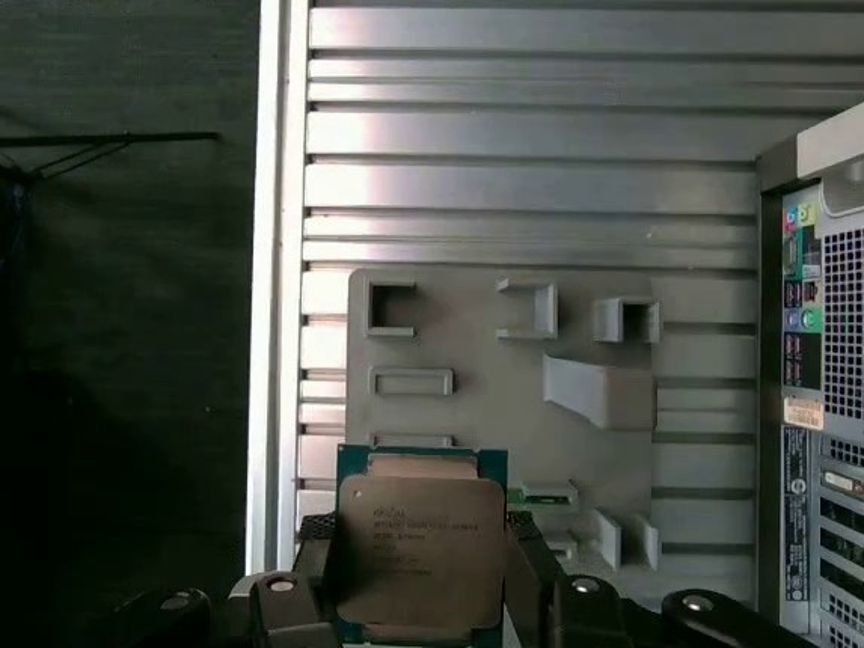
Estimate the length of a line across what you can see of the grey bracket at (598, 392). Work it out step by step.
Actual size: about 2.9 cm
Edge pixels: (594, 424), (603, 366)
Apparent size = sqrt((603 - 594)^2 + (424 - 366)^2) = 59 px
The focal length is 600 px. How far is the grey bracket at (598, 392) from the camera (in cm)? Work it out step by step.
Depth = focal length * actual size / apparent size = 600 * 2.9 / 59 = 29.5 cm
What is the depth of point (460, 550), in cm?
15.2
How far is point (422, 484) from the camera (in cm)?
15.4
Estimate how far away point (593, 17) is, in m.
0.44
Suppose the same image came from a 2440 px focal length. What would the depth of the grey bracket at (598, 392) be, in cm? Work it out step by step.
Depth = focal length * actual size / apparent size = 2440 * 2.9 / 59 = 119.9 cm
